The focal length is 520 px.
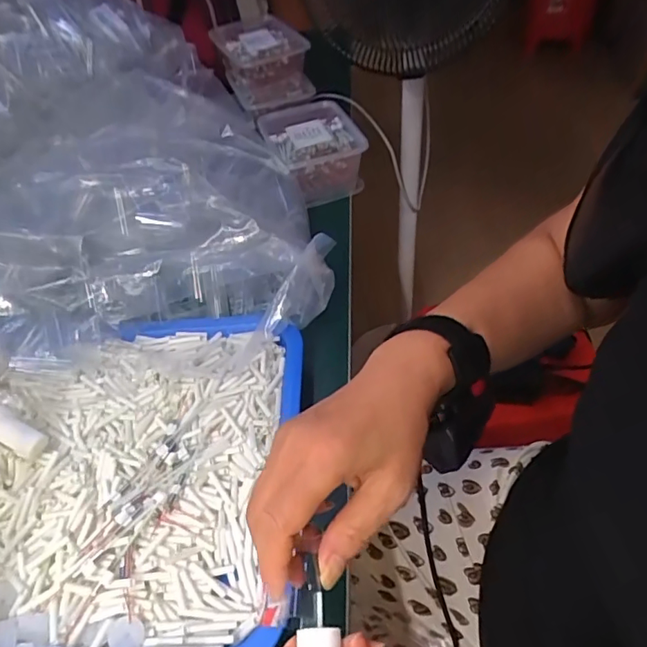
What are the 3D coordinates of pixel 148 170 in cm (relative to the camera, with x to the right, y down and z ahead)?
(-17.2, -15.1, 51.0)

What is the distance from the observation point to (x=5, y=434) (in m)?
0.41

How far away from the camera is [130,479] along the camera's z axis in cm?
38.6

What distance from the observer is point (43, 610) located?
32.7cm

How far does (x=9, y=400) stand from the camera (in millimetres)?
427

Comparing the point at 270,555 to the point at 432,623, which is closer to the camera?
the point at 270,555

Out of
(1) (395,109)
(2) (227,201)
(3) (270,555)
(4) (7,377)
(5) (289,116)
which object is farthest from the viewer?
(1) (395,109)

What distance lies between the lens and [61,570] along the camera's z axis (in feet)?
1.13

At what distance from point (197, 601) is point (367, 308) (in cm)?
103.1

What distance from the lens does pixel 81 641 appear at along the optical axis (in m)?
0.32

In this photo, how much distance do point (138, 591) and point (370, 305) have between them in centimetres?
103.8

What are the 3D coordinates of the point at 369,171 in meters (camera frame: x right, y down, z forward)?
(0.087, -0.290, 0.985)

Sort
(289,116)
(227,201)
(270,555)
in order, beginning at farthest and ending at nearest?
(289,116)
(227,201)
(270,555)

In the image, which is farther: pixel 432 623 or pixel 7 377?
pixel 432 623

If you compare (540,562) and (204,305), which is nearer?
(540,562)

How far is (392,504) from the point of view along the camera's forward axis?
0.27 meters

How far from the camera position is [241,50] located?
0.70m

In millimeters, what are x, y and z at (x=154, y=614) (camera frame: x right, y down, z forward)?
(-108, 186, 331)

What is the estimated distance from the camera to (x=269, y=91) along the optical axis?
730mm

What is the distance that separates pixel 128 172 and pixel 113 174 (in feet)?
0.05

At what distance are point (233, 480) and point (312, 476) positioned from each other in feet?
0.49

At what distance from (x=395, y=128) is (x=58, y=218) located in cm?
66.2
